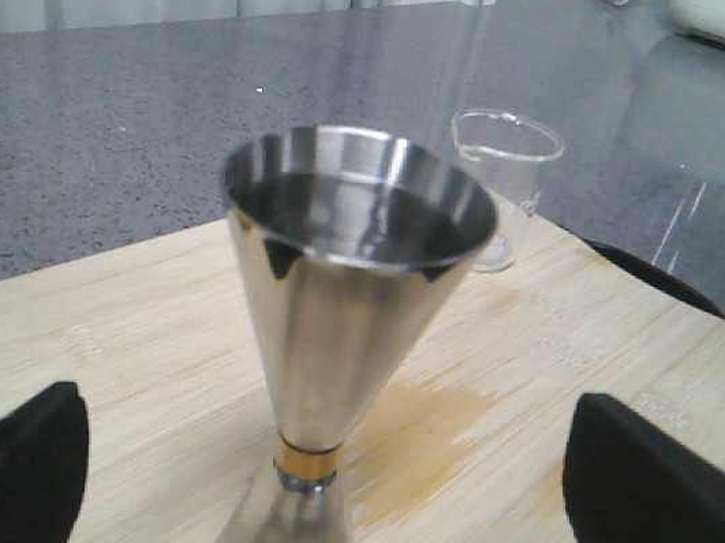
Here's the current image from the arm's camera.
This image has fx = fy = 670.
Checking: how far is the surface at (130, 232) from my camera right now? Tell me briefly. 319 millimeters or so.
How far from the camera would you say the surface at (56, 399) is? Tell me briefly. 101 millimeters.
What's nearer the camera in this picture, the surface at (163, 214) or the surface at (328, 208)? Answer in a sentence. It looks like the surface at (328, 208) is nearer.
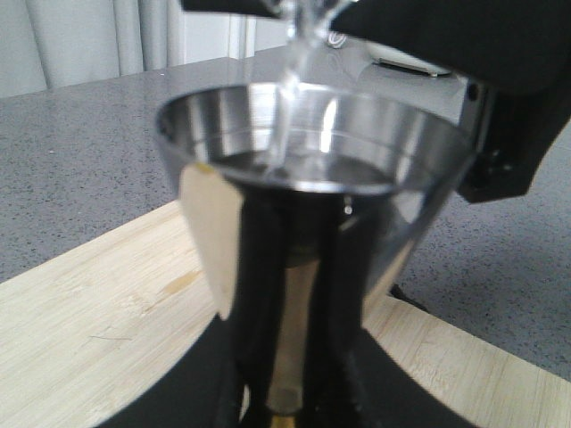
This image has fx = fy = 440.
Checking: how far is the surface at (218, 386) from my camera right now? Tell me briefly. 70 millimeters or so.
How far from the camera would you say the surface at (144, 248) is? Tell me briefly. 278 millimeters.
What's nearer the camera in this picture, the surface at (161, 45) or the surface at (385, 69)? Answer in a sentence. It looks like the surface at (161, 45) is nearer.
